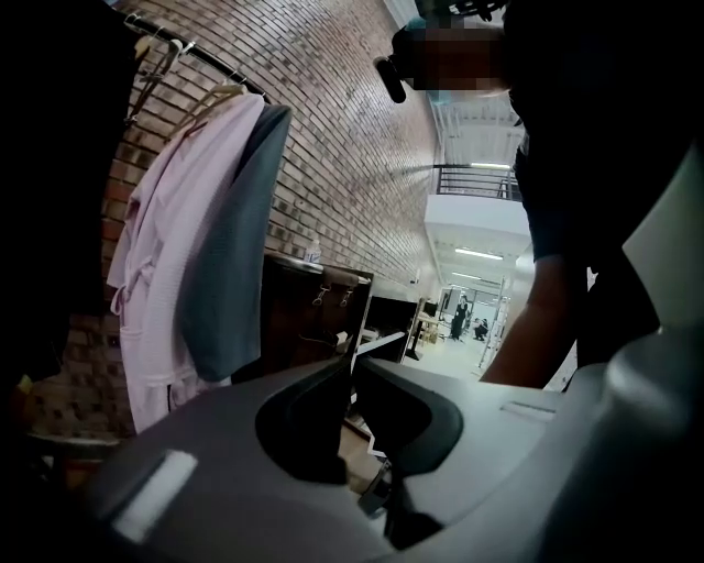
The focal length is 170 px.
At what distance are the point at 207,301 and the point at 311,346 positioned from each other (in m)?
0.286

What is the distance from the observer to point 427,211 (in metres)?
2.902

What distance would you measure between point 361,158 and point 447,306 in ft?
16.370

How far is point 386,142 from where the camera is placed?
1.325 m

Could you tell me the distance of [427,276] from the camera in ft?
14.108

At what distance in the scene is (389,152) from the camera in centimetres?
141.2

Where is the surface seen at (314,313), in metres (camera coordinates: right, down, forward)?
(-0.100, 0.090, 0.429)

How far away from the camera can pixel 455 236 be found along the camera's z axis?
3179 mm

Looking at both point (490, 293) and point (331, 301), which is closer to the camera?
point (331, 301)

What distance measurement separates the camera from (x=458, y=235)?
10.140 feet

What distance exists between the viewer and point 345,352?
51.7 cm

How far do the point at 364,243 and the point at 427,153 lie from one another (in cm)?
267.2

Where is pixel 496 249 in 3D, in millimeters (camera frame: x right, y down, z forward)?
(3200, -685, 2967)

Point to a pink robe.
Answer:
(155, 276)

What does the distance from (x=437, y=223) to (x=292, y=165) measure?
115.22 inches

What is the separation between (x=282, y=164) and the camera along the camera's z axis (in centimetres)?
64.5

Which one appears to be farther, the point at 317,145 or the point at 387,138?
the point at 387,138

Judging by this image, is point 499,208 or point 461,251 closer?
point 499,208
